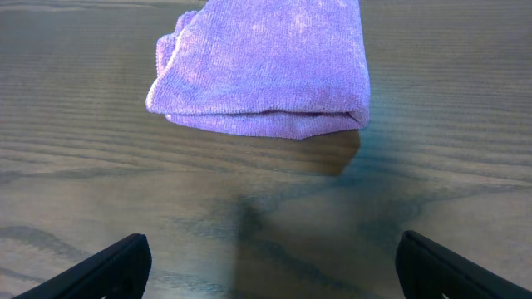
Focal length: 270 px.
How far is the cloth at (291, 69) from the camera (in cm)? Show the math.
True size ≈ 15.1 cm
Edge pixels: (157, 69), (366, 69)
Apparent size = 366 − 157 = 209 px
Distance = focal length × true size ÷ apparent size = 270 × 15.1 ÷ 209 = 19.5 cm
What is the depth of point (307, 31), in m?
0.191
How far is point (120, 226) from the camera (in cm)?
18.5
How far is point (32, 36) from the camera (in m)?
0.285
